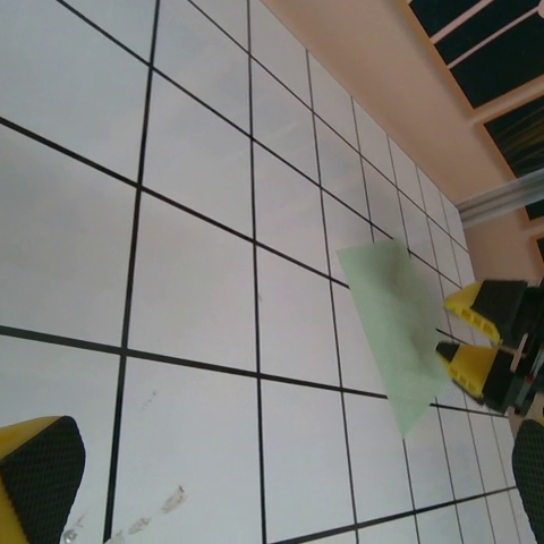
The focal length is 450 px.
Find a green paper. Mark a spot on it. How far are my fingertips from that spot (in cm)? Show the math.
Where the fingertips would meet: pixel (298, 437), depth ≈ 9.4 cm
Green paper: pixel (396, 305), depth ≈ 50.8 cm
Forward = object depth - fingertip depth = 50.8 - 9.4 = 41.4 cm
Right of the fingertips ≈ 11.7 cm
Down from the fingertips ≈ 0.1 cm
Distance = sqrt(forward^2 + right^2 + down^2) = sqrt(41.4^2 + 11.7^2 + 0.1^2) = 43.0 cm
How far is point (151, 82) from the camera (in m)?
0.302
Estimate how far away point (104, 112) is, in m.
0.263
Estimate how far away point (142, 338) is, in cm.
23.6
